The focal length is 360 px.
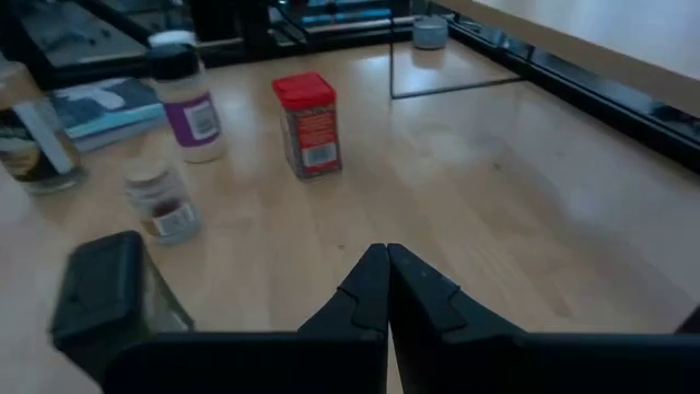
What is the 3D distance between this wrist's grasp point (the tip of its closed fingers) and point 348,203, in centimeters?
20.5

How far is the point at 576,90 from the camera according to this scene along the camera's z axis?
17.35 inches

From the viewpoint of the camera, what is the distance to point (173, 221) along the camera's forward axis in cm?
27.6

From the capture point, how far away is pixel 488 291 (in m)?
0.235

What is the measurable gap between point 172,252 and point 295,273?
4.10 inches

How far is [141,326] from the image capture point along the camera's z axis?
147mm

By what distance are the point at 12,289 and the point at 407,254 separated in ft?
1.025

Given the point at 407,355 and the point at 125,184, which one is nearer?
the point at 407,355

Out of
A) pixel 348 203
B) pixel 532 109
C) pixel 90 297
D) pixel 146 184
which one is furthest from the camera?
pixel 532 109

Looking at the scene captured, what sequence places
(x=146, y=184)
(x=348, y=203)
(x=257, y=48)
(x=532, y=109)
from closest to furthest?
(x=146, y=184), (x=348, y=203), (x=532, y=109), (x=257, y=48)

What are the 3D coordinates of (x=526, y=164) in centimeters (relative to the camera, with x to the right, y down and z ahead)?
(16.9, -3.2, 34.6)

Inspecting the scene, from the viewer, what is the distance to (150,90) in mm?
539

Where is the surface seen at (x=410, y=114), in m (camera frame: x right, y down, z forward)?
(0.071, -0.103, 0.440)

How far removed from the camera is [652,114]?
0.374 meters

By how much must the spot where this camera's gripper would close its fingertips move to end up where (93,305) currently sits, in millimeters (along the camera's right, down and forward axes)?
(-116, 25, 33)

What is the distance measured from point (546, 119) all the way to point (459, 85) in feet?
0.431

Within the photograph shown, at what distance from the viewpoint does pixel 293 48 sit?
64.2 centimetres

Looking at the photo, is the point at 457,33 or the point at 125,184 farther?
the point at 457,33

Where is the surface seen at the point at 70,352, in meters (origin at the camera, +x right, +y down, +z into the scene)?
(-0.109, 0.060, 0.136)

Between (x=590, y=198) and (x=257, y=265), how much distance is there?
0.923 ft

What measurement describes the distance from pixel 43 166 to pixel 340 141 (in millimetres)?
290

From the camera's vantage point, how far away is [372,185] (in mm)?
332

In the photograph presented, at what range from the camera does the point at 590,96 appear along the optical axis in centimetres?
42.4

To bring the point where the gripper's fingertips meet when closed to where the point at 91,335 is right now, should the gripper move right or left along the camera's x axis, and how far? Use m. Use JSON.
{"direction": "left", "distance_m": 0.112}

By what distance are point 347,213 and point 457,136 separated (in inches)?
6.78

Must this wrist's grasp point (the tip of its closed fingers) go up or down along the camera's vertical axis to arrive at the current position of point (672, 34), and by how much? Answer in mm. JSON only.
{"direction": "up", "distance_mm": 94}

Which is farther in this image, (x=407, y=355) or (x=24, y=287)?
(x=24, y=287)
